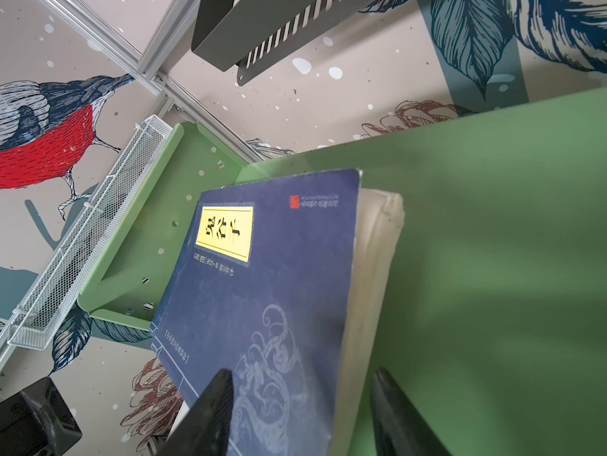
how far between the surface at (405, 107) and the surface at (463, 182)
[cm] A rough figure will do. Estimated: 37 cm.
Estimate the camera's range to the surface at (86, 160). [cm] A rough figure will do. It's about 57 cm away.
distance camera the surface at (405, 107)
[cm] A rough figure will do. Around 45 cm.
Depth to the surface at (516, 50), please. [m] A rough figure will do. Looks like 0.32 m.
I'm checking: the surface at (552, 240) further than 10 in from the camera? no
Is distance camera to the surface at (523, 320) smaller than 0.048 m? no
